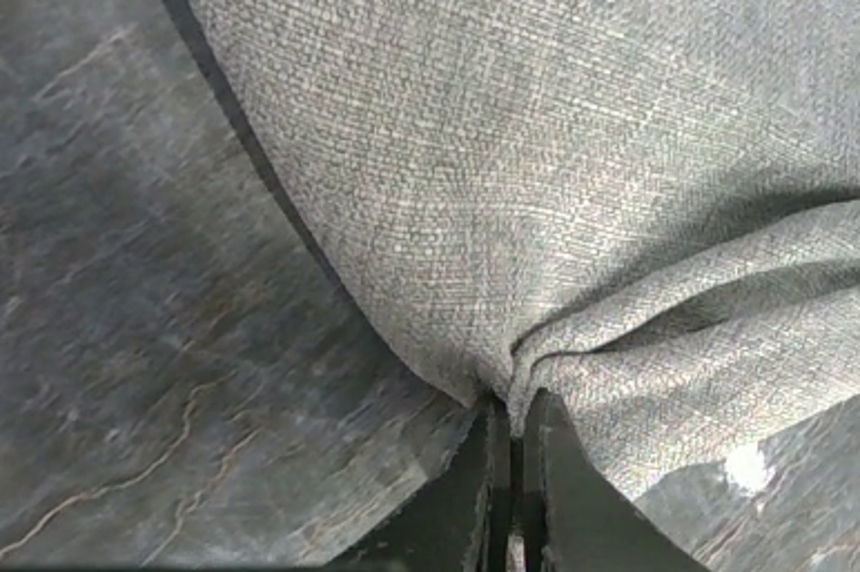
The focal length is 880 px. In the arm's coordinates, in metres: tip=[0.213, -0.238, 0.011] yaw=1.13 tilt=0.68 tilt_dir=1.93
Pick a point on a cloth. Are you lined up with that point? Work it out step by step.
Cloth: at (687, 96)
Spot straight below the gripper: (512, 408)
Gap right in the image ≈ 0.030 m
Gap up in the image ≈ 0.051 m
Image right, in the arm's axes = (cos(yaw), sin(yaw)) = (cos(1.13), sin(1.13)) = (0.427, 0.904)
Image up, in the arm's axes = (-sin(yaw), cos(yaw)) = (-0.904, 0.427)
Move = gap right × image right + gap up × image up = 0.030 × (0.427, 0.904) + 0.051 × (-0.904, 0.427) = (-0.033, 0.049) m
Target = tip + move = (0.213, -0.238) + (-0.033, 0.049) = (0.180, -0.189) m
Distance to move = √((-0.033)² + 0.049²) = 0.059 m
Lined up (within 0.02 m)? 0.059 ≥ 0.02, so no
